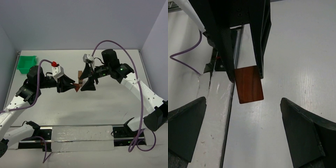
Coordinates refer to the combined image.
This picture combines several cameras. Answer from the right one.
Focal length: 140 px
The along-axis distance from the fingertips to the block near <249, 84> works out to 0.021 metres.
